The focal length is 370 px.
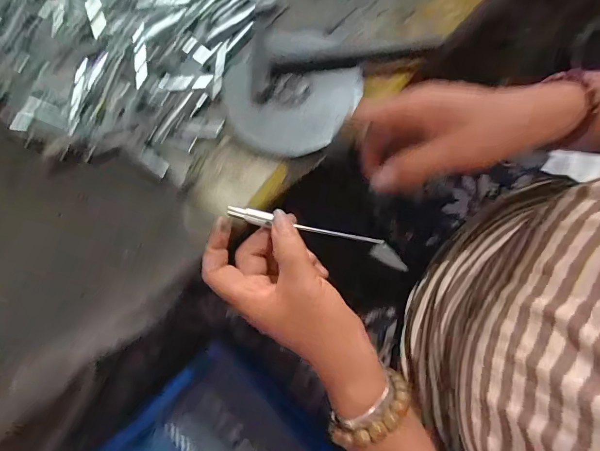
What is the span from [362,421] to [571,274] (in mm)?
172

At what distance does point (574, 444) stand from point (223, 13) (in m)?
0.426

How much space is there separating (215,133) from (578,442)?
33.3cm

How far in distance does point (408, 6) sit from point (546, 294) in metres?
0.305

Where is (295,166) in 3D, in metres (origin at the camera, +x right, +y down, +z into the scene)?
(-0.004, -0.052, 0.332)

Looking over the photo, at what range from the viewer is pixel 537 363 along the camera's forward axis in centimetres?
22.9

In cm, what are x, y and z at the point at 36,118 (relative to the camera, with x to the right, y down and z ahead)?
(-24.3, -9.8, 34.0)

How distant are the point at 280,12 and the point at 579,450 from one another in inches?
16.30

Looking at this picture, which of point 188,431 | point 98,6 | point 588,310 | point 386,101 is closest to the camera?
point 588,310

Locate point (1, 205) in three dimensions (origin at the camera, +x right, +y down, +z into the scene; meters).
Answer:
(-0.277, -0.019, 0.344)

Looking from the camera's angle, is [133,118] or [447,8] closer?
[133,118]

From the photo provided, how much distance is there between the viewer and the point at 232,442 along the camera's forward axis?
58.3 centimetres

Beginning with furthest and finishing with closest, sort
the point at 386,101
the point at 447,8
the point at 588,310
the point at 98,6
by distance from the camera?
the point at 447,8 → the point at 98,6 → the point at 386,101 → the point at 588,310

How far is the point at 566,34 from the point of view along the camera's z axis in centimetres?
90.2

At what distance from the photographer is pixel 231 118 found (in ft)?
1.135

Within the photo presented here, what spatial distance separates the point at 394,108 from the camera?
27.6 centimetres

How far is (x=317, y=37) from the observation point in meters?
0.356

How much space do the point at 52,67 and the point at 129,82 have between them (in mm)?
83

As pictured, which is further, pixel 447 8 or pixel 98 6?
pixel 447 8

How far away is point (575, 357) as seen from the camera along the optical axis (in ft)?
0.708

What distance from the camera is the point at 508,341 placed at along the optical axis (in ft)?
0.835

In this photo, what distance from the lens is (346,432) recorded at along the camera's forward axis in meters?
0.263

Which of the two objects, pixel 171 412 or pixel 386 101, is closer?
pixel 386 101
